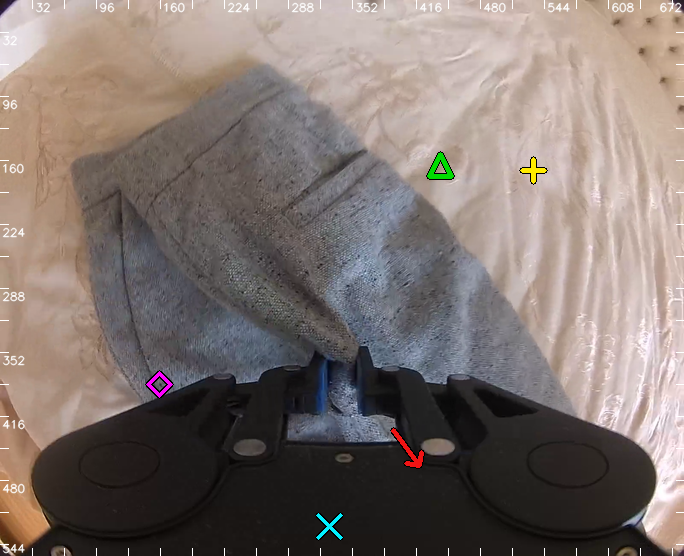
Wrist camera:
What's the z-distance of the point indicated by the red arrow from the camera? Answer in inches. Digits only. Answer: 2.2
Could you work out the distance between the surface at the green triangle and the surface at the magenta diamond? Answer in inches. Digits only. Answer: 9.8
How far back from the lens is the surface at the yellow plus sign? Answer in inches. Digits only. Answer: 10.8
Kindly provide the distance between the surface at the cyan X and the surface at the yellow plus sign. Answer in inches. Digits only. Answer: 13.5
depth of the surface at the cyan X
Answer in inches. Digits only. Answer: 1.6
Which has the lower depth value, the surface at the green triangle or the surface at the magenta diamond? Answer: surface at the magenta diamond
